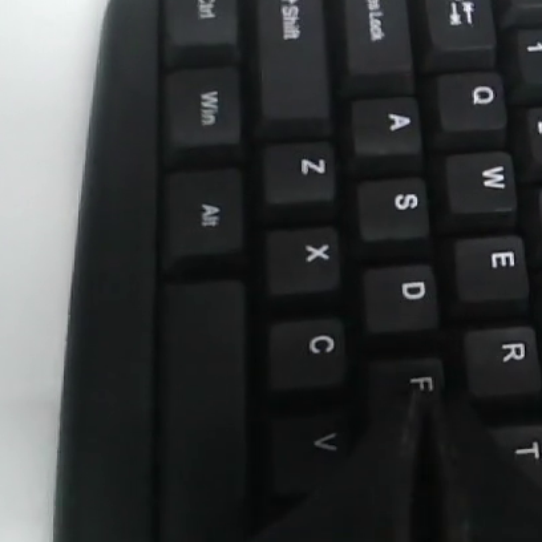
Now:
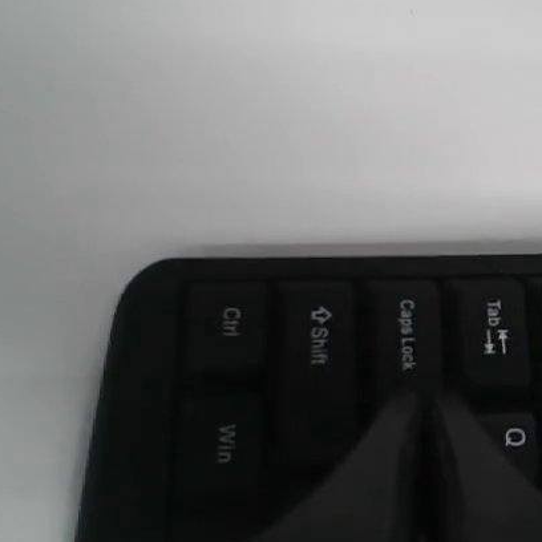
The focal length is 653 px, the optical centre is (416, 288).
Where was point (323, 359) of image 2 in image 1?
[295, 34]
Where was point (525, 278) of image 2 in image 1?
out of view
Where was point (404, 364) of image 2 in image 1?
[373, 35]
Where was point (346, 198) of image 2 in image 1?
out of view
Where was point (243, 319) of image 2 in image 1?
[218, 2]
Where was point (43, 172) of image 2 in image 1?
out of view
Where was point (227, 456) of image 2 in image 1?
[210, 117]
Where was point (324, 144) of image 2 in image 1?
out of view
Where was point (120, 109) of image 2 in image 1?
out of view
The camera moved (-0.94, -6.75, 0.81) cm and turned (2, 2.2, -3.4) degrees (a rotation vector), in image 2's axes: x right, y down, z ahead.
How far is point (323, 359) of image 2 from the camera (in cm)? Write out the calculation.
Same point in image 1: (295, 34)
Lens distortion: small
Without the rotation = (295, 34) rotated by (-2, -2.2, 3.4) degrees = (285, 51)
Disparity in y = 51 − 359 = -308 px
Pixels from centre = 51 − 288 = -237 px
Depth = (focal length × move down − pixels from centre × move ahead) / disparity = (653 × (-6.75) − (-237) × 0.81) / (-308) = (-4407.75 − (-191.97)) / (-308) = -4215.78 / (-308) = 13.7 cm
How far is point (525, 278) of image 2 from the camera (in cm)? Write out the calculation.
Same point in image 1: out of view, so can't triangulate
Estimated depth ≈ 14.9 cm
